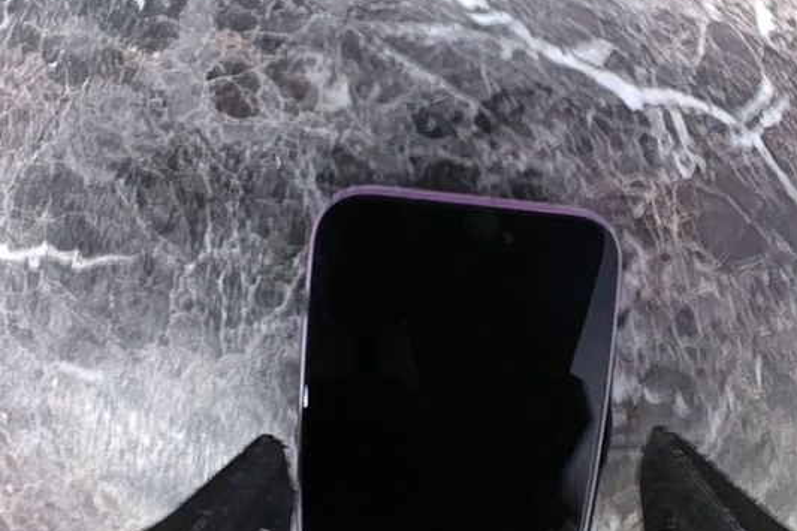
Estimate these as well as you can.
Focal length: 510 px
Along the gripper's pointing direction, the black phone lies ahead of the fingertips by 1.0 inches.
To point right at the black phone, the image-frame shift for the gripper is up.
